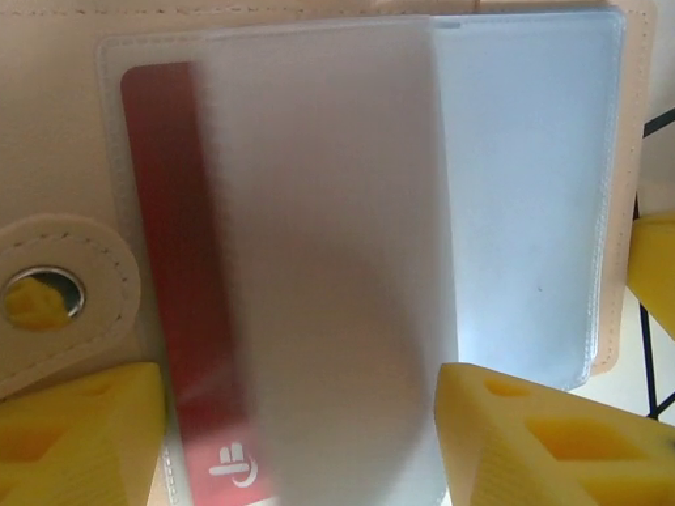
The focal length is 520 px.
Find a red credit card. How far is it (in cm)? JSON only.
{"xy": [229, 476], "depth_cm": 9.3}
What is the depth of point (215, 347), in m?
0.086
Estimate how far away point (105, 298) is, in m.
0.078
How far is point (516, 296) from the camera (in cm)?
12.1
